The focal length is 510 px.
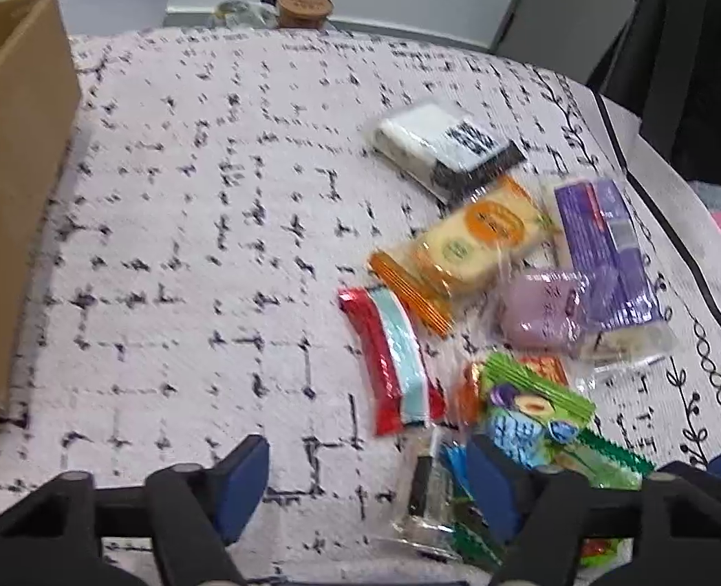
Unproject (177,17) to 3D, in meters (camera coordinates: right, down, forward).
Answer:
(-0.471, -0.719, 1.133)

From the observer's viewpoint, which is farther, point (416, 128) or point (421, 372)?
point (416, 128)

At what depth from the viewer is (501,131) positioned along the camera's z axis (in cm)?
34.2

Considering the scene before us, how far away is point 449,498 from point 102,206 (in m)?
0.216

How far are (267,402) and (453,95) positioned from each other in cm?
26.6

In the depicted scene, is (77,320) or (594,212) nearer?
(77,320)

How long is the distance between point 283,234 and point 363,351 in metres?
0.072

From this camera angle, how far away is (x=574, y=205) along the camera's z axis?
28.0cm

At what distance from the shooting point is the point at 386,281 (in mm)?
241

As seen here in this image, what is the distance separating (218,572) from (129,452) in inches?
5.38

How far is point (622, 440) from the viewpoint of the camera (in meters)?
0.228

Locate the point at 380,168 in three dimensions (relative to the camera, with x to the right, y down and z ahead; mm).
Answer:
(12, -72, 294)

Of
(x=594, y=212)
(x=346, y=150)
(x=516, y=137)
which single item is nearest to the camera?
(x=594, y=212)

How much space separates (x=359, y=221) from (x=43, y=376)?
17.2 centimetres

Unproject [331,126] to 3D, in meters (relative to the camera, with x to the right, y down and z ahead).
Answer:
(-0.018, -0.102, 0.305)

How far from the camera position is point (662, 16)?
0.353 m

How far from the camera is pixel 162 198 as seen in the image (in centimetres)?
25.2

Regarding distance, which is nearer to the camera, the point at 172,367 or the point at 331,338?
the point at 172,367

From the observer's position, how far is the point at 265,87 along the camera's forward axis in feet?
1.052

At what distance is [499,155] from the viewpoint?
0.882 feet

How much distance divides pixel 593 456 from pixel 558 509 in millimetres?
115

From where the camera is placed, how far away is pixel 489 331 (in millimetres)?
240

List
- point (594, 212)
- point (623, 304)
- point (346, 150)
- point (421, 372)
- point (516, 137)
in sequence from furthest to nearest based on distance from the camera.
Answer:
point (516, 137) > point (346, 150) > point (594, 212) > point (623, 304) > point (421, 372)
